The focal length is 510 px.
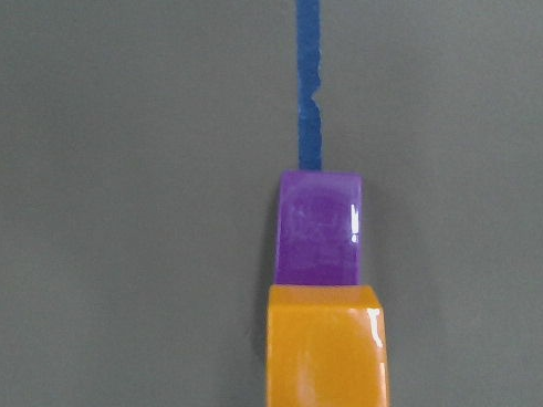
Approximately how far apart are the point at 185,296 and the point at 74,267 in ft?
0.17

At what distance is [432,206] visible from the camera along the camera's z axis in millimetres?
213

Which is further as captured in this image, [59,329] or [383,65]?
[59,329]

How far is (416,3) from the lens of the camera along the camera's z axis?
20.6cm

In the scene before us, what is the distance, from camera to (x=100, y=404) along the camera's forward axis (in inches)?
9.19

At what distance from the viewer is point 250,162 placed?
21.8cm

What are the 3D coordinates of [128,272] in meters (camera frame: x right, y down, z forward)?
(-0.063, 0.030, 0.227)

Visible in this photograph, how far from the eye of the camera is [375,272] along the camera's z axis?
21.8 centimetres

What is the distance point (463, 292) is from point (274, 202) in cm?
8.8

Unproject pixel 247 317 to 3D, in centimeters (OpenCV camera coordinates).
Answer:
(-1.1, 5.0, 22.4)

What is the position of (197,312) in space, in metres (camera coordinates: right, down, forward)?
(-0.032, 0.048, 0.226)

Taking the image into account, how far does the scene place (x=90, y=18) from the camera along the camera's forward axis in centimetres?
21.8

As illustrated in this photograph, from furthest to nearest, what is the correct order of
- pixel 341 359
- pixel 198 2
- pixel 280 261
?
pixel 198 2 → pixel 280 261 → pixel 341 359

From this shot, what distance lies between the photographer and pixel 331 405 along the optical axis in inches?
5.55

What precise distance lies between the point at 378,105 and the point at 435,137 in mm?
27

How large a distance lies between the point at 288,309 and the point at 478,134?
0.384 ft

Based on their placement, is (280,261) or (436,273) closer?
(280,261)

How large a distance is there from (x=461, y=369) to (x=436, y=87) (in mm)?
119

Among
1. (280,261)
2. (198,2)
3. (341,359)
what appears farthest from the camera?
(198,2)

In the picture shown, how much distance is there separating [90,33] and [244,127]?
0.08 meters

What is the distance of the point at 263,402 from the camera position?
227 millimetres

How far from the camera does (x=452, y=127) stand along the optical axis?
20.9 centimetres
